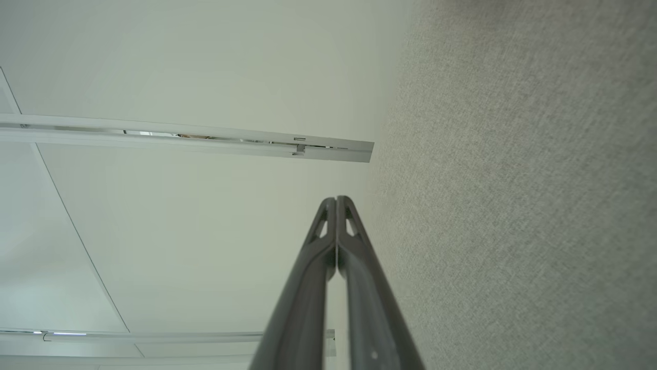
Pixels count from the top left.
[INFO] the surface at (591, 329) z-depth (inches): 4.2
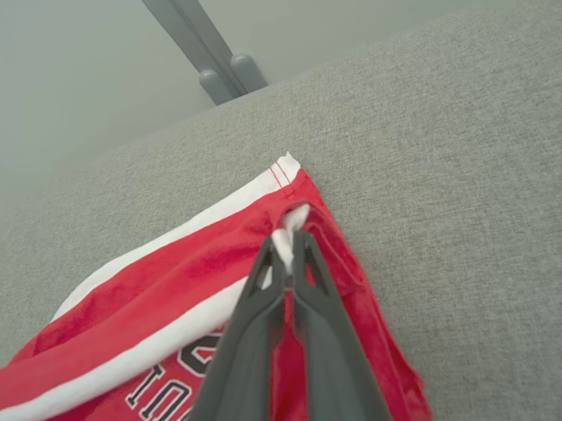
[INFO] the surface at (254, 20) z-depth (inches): 21.5
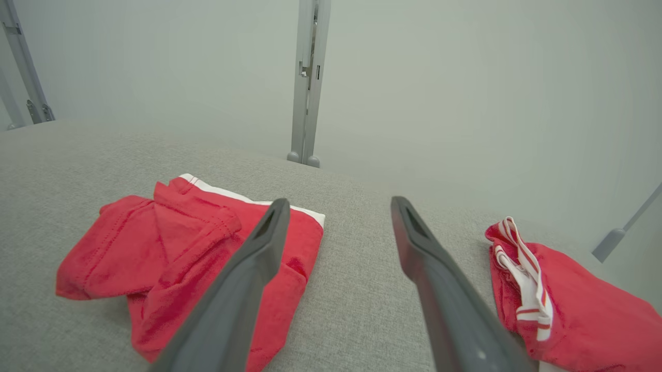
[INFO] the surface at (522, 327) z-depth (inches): 8.2
